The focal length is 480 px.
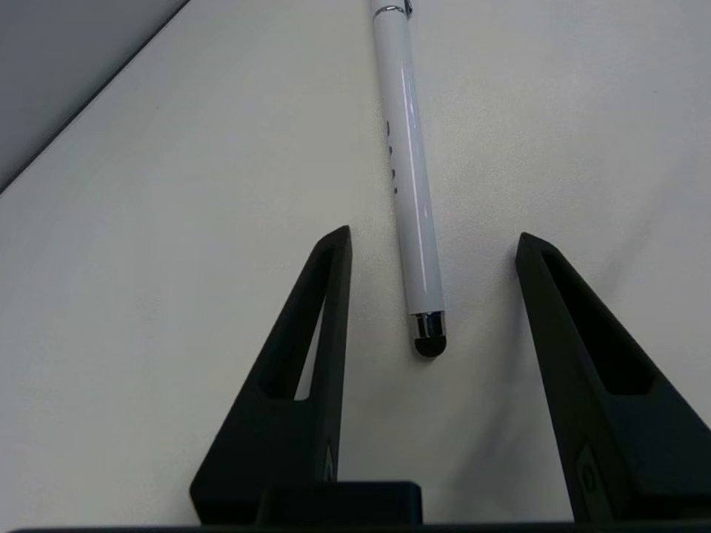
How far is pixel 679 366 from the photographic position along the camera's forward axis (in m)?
0.10

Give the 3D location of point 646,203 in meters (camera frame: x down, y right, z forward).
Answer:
(-0.015, 0.069, 0.107)

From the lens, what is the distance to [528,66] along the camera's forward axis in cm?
11.2

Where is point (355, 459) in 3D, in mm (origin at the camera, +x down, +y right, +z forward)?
(43, 0, 105)

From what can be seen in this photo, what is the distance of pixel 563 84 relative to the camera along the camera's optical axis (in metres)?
0.11

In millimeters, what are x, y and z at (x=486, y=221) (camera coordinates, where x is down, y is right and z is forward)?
(-10, 31, 109)

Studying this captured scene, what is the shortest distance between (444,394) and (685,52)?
10.3 centimetres

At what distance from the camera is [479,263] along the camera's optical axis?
0.11 metres

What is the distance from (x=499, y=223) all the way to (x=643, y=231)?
0.03 m

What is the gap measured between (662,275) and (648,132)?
3.5cm

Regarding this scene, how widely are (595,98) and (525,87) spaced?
1.7cm

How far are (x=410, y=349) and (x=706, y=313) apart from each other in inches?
2.78

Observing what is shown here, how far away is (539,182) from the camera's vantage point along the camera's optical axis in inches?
4.29

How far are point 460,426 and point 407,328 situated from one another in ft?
0.08

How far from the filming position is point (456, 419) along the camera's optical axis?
0.344 ft

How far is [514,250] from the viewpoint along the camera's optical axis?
10.8cm

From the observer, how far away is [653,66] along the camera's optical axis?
0.11 meters

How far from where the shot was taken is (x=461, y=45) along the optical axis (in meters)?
0.11
